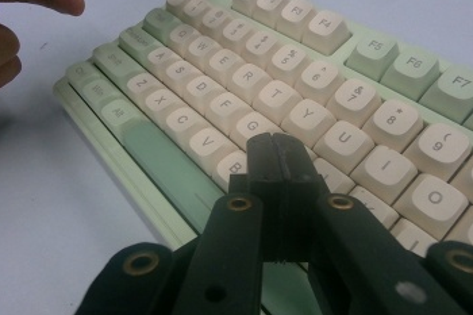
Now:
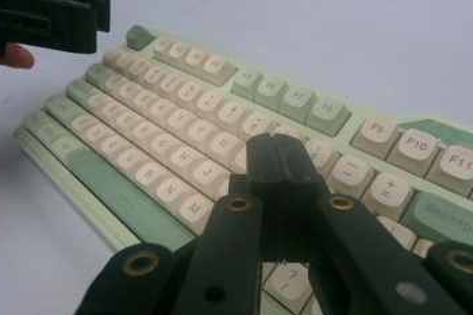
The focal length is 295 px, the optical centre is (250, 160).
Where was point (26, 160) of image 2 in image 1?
[66, 122]
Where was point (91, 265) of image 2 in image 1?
hidden
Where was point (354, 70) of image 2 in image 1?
out of view
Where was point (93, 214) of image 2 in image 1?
[154, 211]
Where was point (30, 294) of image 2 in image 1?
[67, 298]
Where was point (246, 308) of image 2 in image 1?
on the gripper
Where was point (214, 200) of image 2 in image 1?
hidden
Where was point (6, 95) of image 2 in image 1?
[44, 39]
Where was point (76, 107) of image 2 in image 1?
[132, 63]
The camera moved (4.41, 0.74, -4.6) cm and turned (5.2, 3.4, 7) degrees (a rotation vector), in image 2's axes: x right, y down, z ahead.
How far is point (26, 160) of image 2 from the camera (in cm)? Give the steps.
Match in image 1: (66, 122)
Lens distortion: small
Without the rotation = (66, 122) rotated by (-5.2, -3.4, -7) degrees = (40, 172)
Shift in x = 40 - 26 = 14 px
Pixels from centre = 40 - 250 = -210 px
Depth = (focal length × move right - pixels from centre × move ahead) / shift = (295 × 4.41 - (-210) × (-4.6)) / 14 = (1300.95 - 966) / 14 = 334.95 / 14 = 23.9 cm
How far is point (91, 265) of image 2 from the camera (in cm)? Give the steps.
Match in image 1: hidden, so can't triangulate
Estimated depth ≈ 16.9 cm
